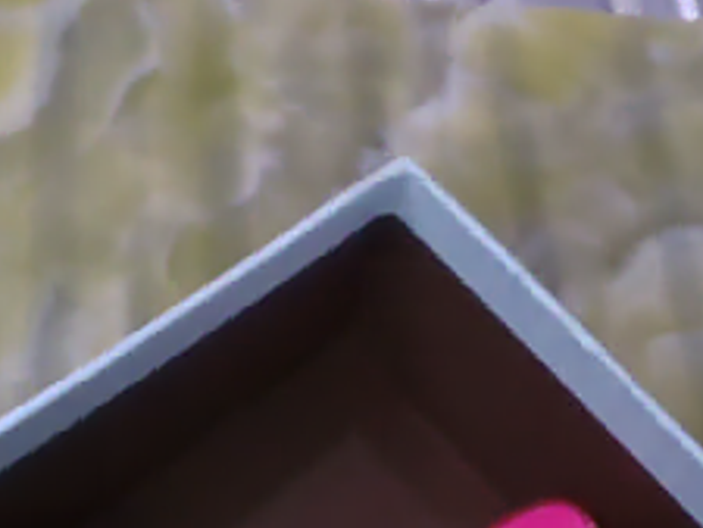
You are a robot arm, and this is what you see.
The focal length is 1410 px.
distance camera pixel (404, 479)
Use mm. 318 millimeters
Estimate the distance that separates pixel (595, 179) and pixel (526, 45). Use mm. 47 millimeters
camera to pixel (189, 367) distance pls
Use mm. 273 millimeters
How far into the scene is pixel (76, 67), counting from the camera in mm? 363 millimeters
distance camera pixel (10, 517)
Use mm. 266 millimeters
